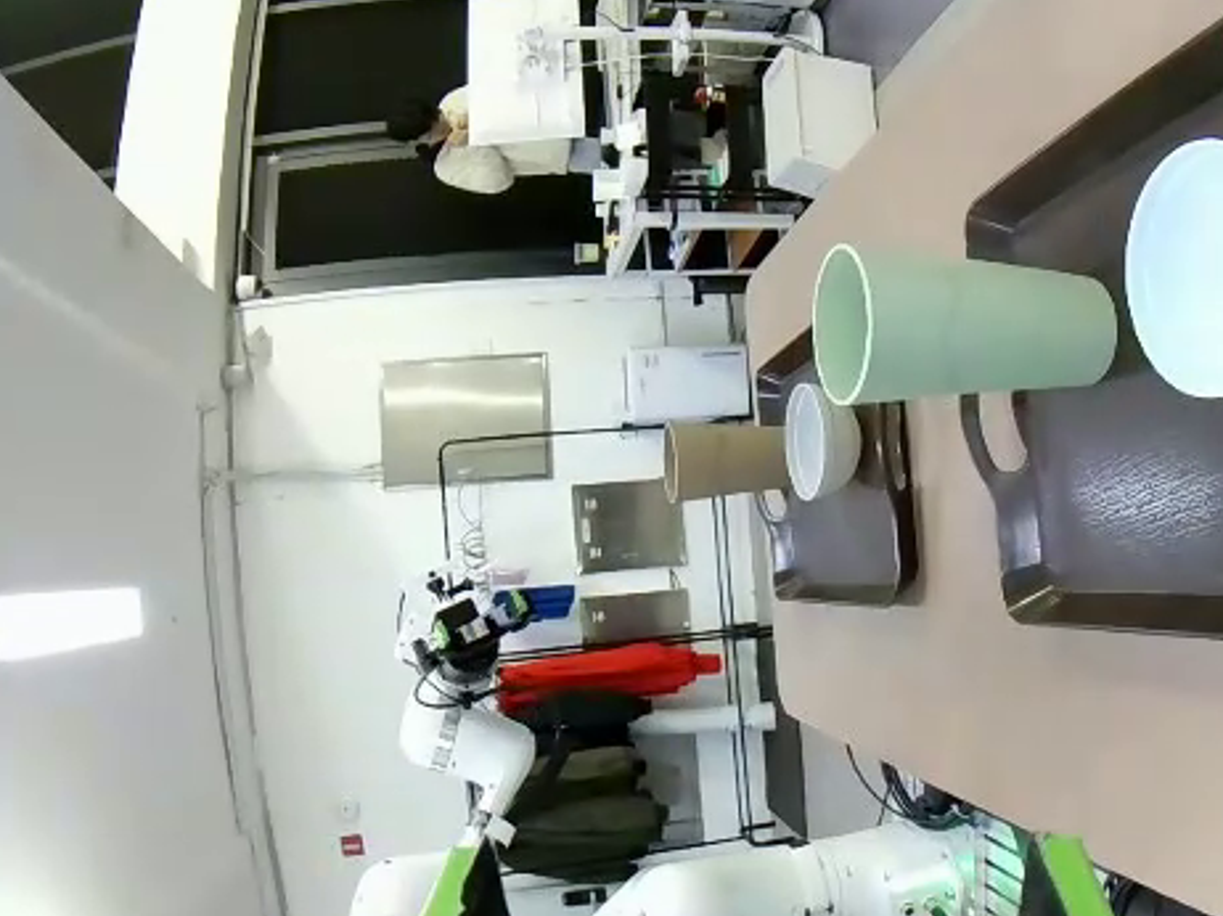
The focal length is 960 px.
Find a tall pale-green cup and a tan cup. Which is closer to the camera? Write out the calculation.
Tall pale-green cup: at (911, 326), depth ≈ 46.2 cm
Tan cup: at (708, 459), depth ≈ 99.6 cm
Comparison: 46.2 < 99.6
Closer: tall pale-green cup
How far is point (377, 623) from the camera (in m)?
4.820
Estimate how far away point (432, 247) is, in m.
5.049
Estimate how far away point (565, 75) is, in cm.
365.9
